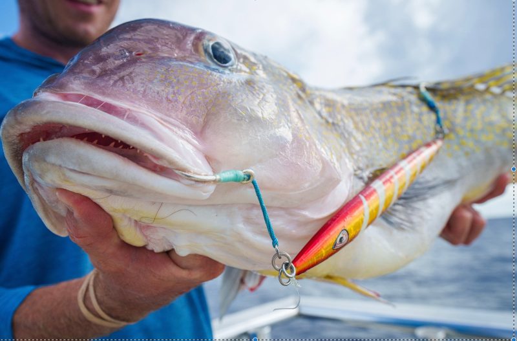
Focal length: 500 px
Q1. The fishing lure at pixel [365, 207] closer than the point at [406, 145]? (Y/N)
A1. Y

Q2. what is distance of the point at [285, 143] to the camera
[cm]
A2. Looks like 35.2 centimeters.

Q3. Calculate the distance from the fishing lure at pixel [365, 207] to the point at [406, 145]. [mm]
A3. Somewhere around 196 millimeters.

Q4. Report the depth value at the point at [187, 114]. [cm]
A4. Roughly 31.7 centimeters from the viewpoint.

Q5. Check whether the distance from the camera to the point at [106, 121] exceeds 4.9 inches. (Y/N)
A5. Y

